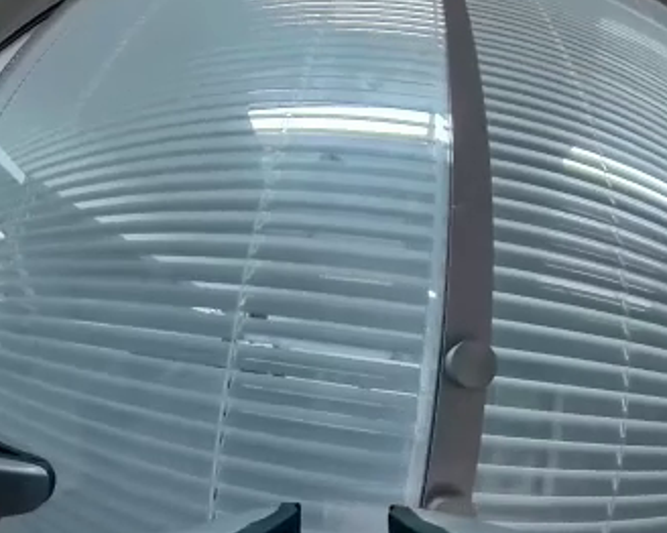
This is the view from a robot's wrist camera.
In this photo, does pixel x=265, y=314 lie less than 4 inches from the point the shot was taken from? Write 1 for yes and 0 for no.
Answer:
0
Find out if pixel x=454, y=216 is farther than 7.1 inches from the camera
Write 1 for yes and 0 for no.
Answer:
1
closer one? pixel x=151, y=226 / pixel x=548, y=332
Answer:
pixel x=548, y=332
Pixel x=395, y=420: more than 10 inches from the lens or not? Write 1 for yes and 0 for no.
Answer:
0
Measure pixel x=395, y=420 to pixel x=151, y=226, straight line. (Unit: inches) Digits only.
Answer:
11.2
What is the depth value of pixel x=344, y=121 (inches)? Digits only.
Answer:
12.3
